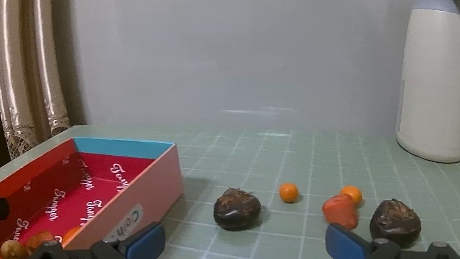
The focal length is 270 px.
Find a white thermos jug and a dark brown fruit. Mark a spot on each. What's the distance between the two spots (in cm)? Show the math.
White thermos jug: at (445, 38), depth ~ 24.4 cm
Dark brown fruit: at (237, 207), depth ~ 22.4 cm
Offset across the image ~ 32.0 cm
Depth offset = 24.4 - 22.4 = 2.0 cm
Straight-line distance = sqrt(offset across the image**2 + depth offset**2) = sqrt(32.0**2 + 2.0**2) = 32.1 cm
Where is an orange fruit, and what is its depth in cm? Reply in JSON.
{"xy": [288, 191], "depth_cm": 25.7}
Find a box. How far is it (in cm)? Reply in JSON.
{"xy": [89, 189], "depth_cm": 29.0}
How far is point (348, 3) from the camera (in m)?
0.37
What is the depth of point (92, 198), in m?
0.27
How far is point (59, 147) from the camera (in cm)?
27.9
